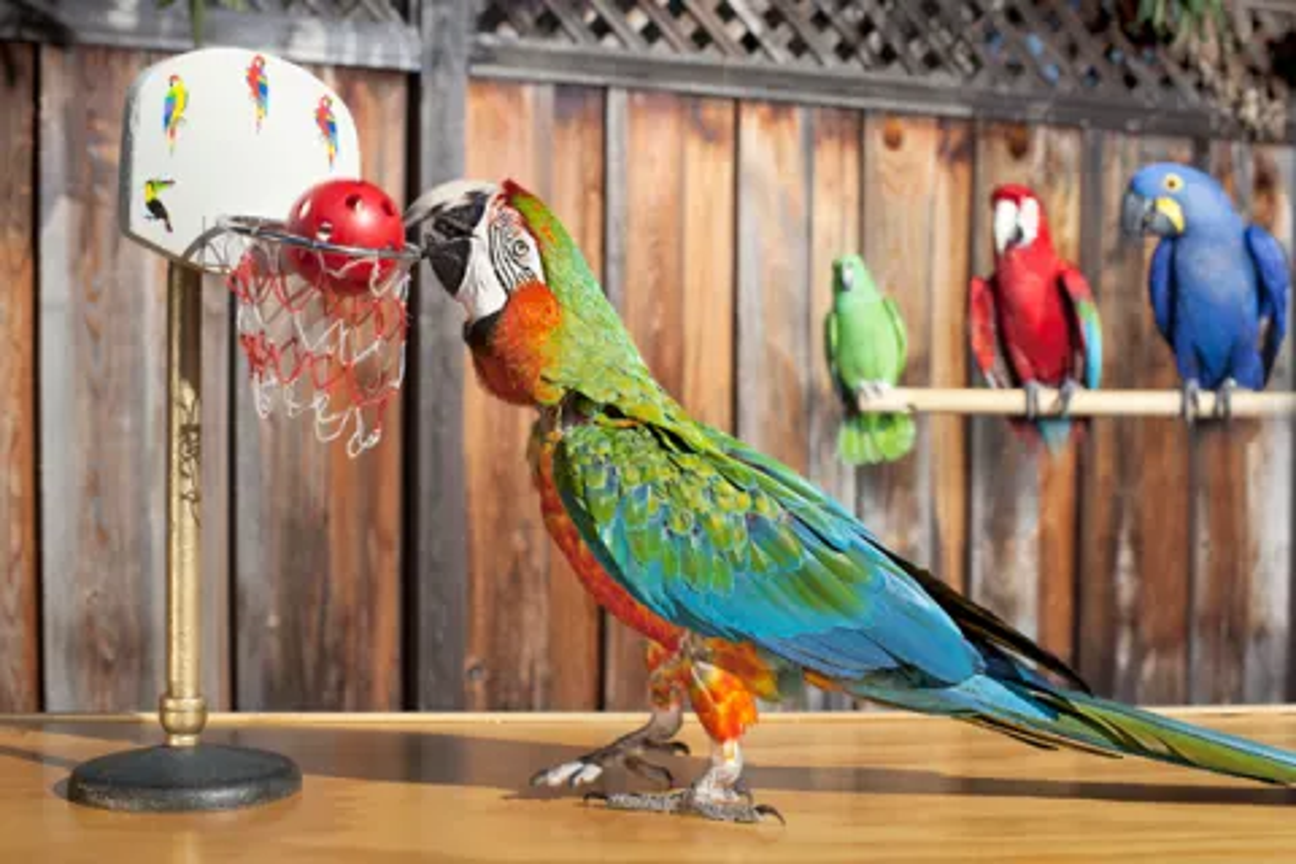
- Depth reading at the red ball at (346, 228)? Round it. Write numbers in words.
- One hundred fifty-five centimetres.
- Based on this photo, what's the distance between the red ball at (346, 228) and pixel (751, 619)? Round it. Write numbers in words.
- Thirty-eight centimetres.
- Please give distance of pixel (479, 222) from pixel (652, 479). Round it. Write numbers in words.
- Twenty-one centimetres.
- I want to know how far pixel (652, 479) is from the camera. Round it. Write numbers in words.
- One hundred fifty-nine centimetres.
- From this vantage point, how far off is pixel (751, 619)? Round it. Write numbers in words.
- One hundred fifty-eight centimetres.
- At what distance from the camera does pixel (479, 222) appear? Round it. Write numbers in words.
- One hundred sixty-two centimetres.
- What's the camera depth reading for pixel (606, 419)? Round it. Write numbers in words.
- One hundred sixty-two centimetres.
